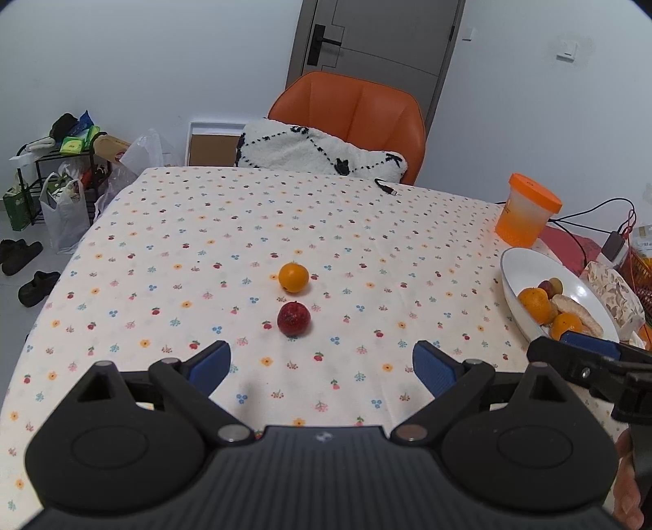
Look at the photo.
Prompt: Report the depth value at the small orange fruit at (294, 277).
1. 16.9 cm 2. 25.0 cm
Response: 2

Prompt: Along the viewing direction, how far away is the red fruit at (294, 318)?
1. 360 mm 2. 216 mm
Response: 2

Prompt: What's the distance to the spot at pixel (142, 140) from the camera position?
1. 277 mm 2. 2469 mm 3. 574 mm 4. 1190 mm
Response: 4

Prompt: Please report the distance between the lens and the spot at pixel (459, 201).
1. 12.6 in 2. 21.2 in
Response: 2

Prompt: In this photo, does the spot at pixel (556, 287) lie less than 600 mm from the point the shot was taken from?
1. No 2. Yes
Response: 2

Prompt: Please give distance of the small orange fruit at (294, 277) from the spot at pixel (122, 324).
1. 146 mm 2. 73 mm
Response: 1

